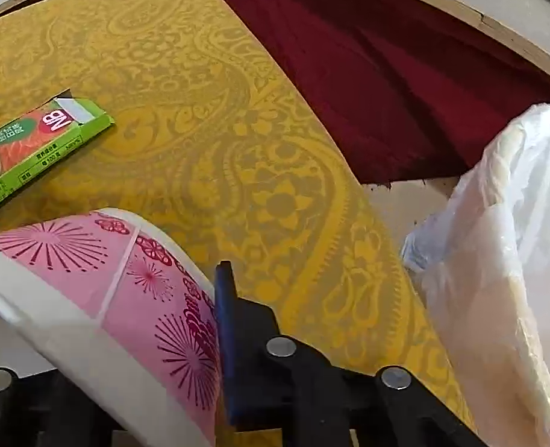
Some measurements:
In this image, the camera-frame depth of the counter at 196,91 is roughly 8.5 in.
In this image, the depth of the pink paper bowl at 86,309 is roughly 2.8 in.
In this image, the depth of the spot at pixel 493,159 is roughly 7.1 in.
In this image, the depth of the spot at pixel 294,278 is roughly 6.0 in.
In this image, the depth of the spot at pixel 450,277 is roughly 7.2 in.
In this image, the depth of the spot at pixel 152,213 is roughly 6.6 in.
